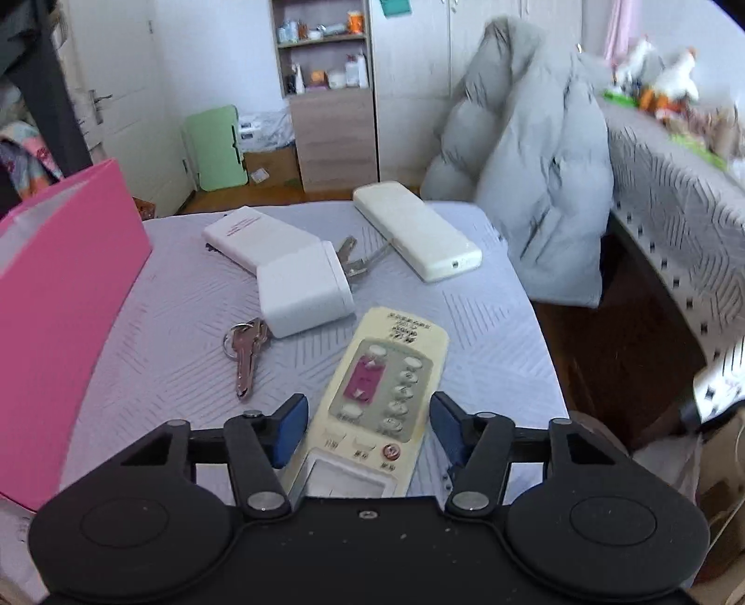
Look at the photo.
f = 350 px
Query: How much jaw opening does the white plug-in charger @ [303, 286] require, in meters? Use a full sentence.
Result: For the white plug-in charger @ [303, 286], the width is 0.053 m.
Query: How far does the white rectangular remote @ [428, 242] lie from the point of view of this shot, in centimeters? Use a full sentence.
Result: From the lens, the white rectangular remote @ [428, 242] is about 25.3 cm away.
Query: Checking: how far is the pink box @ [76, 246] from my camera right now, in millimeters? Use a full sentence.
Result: Relative to the camera, the pink box @ [76, 246] sits at a depth of 185 mm.
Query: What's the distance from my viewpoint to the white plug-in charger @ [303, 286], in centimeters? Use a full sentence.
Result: Relative to the camera, the white plug-in charger @ [303, 286] sits at a depth of 20.3 cm.
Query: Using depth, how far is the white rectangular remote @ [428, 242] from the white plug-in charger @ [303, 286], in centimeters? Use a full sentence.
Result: A straight line from the white rectangular remote @ [428, 242] to the white plug-in charger @ [303, 286] would be 10.4 cm long.
